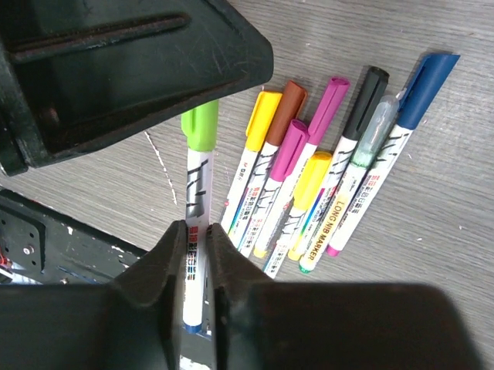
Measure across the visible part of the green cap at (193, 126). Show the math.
Physical size ~ 1.2 cm
Edges: (181, 126), (216, 126)
Size in pixels = 216 - 181 = 35 px
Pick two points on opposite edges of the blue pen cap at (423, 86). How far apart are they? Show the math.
Physical size ~ 1.4 cm
Edges: (412, 79), (435, 94)
Size in pixels = sqrt((435 - 412)**2 + (94 - 79)**2) = 27 px
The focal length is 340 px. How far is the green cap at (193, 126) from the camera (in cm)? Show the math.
Distance from the camera = focal length * physical size / size in pixels = 340 * 1.2 / 35 = 11.7 cm
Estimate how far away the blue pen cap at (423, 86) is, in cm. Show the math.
Distance from the camera = focal length * physical size / size in pixels = 340 * 1.4 / 27 = 17.6 cm
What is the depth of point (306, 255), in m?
0.245
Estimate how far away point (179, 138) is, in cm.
25.5
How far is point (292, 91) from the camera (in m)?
0.202
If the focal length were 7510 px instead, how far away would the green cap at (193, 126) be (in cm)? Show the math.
Distance from the camera = focal length * physical size / size in pixels = 7510 * 1.2 / 35 = 257.5 cm
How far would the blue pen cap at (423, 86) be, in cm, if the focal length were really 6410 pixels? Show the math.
Distance from the camera = focal length * physical size / size in pixels = 6410 * 1.4 / 27 = 332.4 cm
